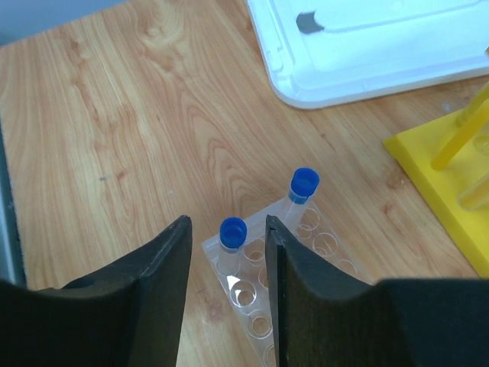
Determine if the white lid is positioned left of the end effector. -> no
Along the line the hand is pointing, how far ahead of the fingertips does the white lid lie? -> Roughly 21.0cm ahead of the tips.
